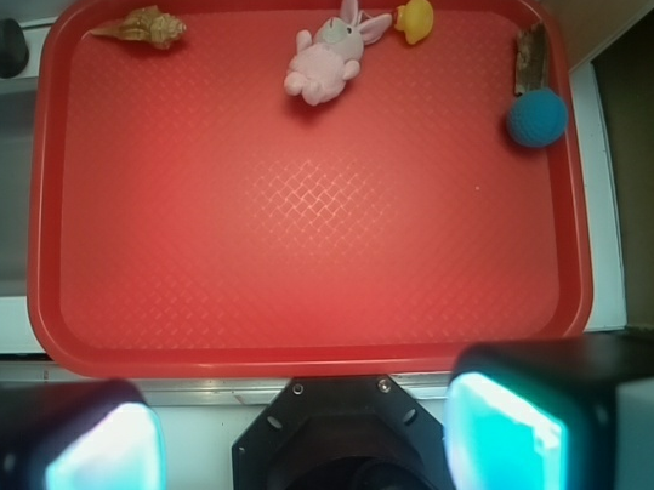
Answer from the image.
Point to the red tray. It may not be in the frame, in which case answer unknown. (303, 360)
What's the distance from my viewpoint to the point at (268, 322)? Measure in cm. 29.1 centimeters
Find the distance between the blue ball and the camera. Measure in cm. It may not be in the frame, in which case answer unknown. 30.5 centimeters
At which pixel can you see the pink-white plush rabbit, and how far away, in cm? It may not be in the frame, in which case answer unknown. (327, 58), 28.0 centimeters
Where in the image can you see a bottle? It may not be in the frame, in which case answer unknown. unknown
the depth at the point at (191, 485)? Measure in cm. 27.5 centimeters
